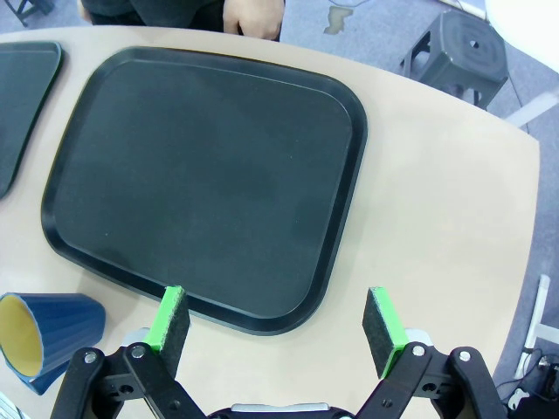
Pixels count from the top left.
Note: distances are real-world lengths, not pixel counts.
Checking: how far is the spot at pixel x=31, y=321 from the spot at pixel x=89, y=269? Answer: 91mm
Compute the norm of the vector from the spot at pixel x=545, y=150 to the spot at pixel x=234, y=277. Answer: 1652mm
Looking at this photo, what's the depth of the spot at pixel x=234, y=277? Answer: 300mm
Which is closest to the camera between the spot at pixel x=545, y=150 and the spot at pixel x=89, y=269? Answer: The spot at pixel x=89, y=269
Could you estimate how far the spot at pixel x=327, y=82 is from the camera? Answer: 306mm
